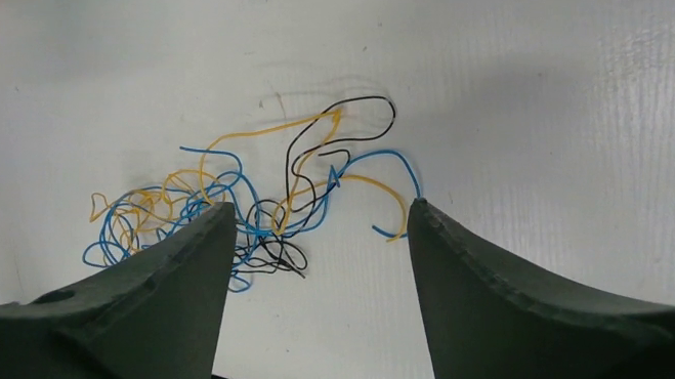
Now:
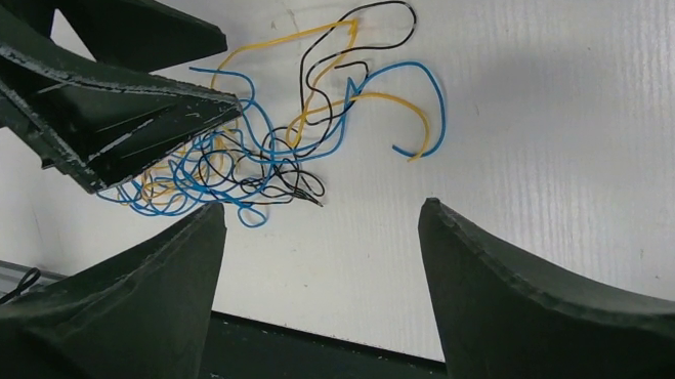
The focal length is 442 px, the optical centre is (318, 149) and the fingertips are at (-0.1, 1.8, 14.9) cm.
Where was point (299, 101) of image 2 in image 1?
[285, 183]
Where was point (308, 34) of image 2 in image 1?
[294, 125]
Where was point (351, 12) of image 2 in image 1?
[335, 105]
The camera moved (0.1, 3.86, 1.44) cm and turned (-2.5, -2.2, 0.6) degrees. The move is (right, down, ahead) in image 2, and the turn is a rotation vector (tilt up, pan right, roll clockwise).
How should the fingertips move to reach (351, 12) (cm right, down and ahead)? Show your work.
Match in image 1: (335, 105)
Lens distortion: small
Without the rotation = (335, 105) rotated by (2.5, 2.2, -0.6) degrees = (352, 85)
Shift in y = 85 - 12 = 73 px
Pixels from centre = 85 - 149 = -64 px
Depth = (focal length × move down - pixels from centre × move ahead) / shift = (442 × 3.86 - (-64) × 1.44) / 73 = (1706.12 - (-92.16)) / 73 = 1798.28 / 73 = 24.6 cm
Right of the camera = (x - centre x) × depth / focal length = (351 - 318) × 24.6 / 442 = 1.8 cm
Down from the camera = (y - centre y) × depth / focal length = (12 - 149) × 24.6 / 442 = -7.6 cm
From the fingertips = (right, down, depth) - fingertips = (1.8, -7.6, 24.6) - (-0.1, 1.8, 14.9) = (1.9, -9.4, 9.7) cm
Between the fingers? no
